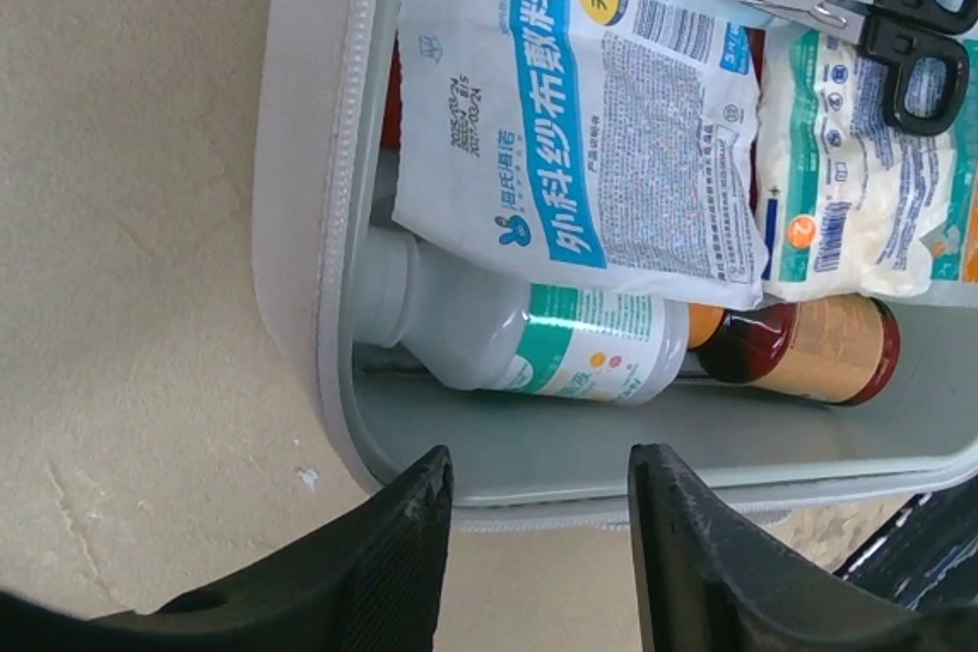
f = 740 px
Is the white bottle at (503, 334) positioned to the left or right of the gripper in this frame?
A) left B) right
A) left
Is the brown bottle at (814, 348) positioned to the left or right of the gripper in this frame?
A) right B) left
A) right
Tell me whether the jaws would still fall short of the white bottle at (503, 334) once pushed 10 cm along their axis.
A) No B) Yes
A) No
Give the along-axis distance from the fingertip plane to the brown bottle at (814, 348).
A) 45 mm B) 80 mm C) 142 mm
B) 80 mm
